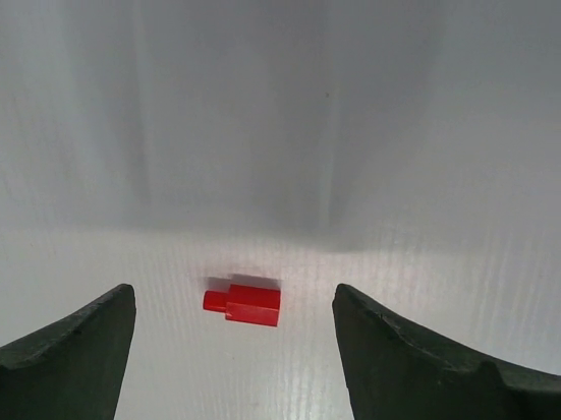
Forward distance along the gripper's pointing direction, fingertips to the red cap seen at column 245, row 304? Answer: Approx. 0.008 metres.
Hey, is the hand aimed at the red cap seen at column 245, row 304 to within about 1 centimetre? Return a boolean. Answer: False
